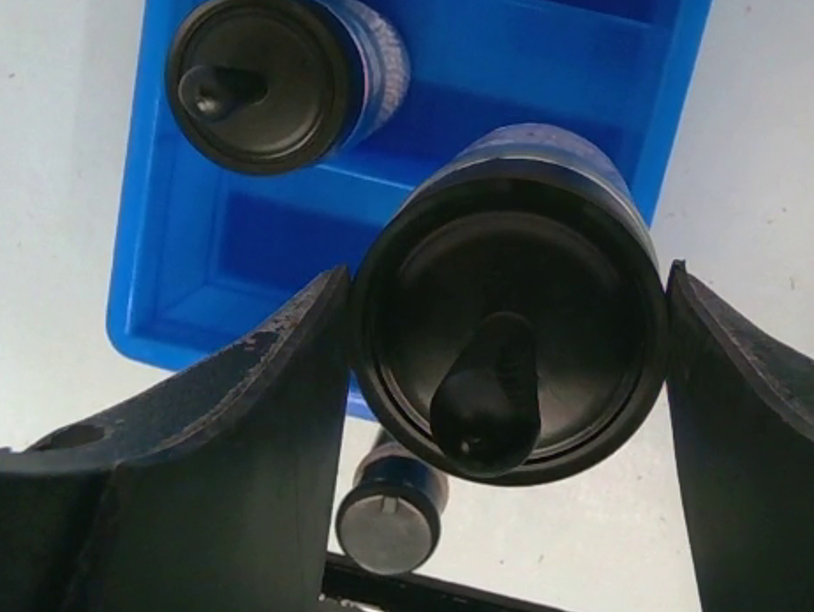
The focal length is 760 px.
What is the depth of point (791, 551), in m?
0.075
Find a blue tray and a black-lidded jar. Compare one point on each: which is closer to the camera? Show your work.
Blue tray: pixel (536, 48), depth ~ 34.9 cm
Black-lidded jar: pixel (510, 314), depth ~ 13.6 cm
Comparison: 13.6 < 34.9
Answer: black-lidded jar
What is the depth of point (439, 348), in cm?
14.2
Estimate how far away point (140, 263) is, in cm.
29.7
